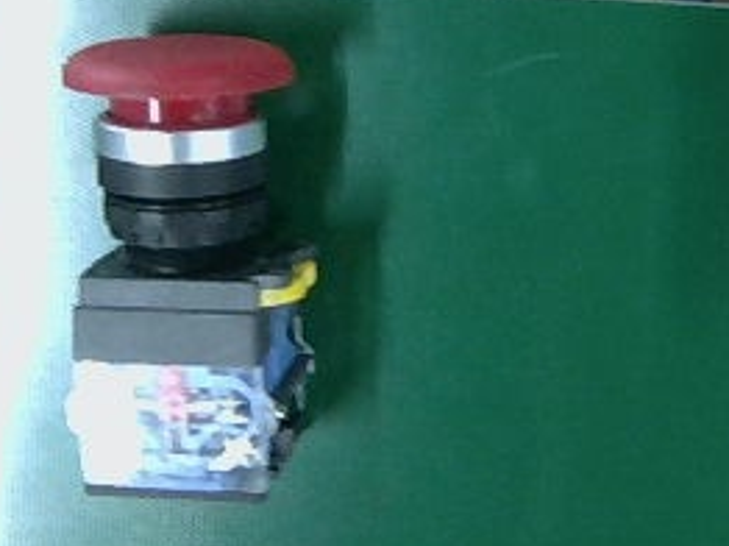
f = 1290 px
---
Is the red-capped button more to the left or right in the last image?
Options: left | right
left
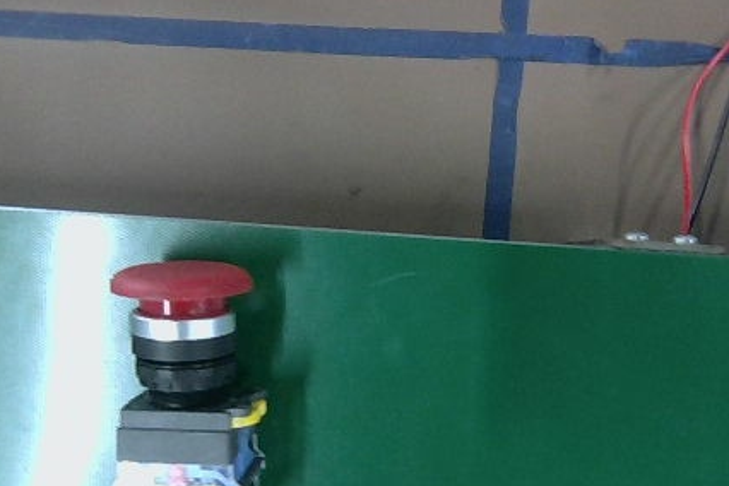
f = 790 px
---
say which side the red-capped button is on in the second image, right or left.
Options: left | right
left
